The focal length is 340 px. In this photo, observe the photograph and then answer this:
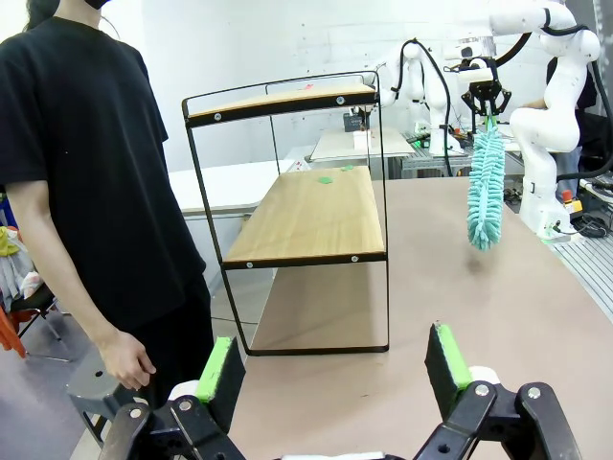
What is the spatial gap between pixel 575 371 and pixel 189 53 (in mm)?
2735

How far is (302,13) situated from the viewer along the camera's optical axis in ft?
9.387

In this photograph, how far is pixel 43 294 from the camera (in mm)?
1517

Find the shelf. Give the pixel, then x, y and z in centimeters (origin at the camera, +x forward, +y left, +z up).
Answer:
(306,216), at (51.7, 1.0, 4.6)

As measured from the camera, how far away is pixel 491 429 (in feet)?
0.289

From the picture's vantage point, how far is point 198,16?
88.52 inches

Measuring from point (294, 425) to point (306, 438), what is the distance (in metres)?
0.025

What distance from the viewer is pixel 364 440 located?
1.115ft

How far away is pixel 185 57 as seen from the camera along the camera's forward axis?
211.2cm

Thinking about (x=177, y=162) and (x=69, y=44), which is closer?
(x=69, y=44)

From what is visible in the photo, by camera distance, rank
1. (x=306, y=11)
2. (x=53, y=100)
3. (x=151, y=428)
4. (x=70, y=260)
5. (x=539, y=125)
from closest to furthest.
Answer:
(x=151, y=428) < (x=53, y=100) < (x=70, y=260) < (x=539, y=125) < (x=306, y=11)

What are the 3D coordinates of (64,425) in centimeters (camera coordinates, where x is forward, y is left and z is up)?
(119.3, 120.2, -86.4)

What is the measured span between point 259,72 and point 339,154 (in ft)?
6.159

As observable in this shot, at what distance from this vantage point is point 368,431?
1.147 ft

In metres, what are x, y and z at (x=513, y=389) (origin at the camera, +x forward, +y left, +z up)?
(0.358, -0.251, -0.179)

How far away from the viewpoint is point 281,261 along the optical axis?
16.14 inches

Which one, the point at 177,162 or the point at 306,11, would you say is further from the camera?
the point at 306,11

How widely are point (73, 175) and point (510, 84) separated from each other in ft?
12.604
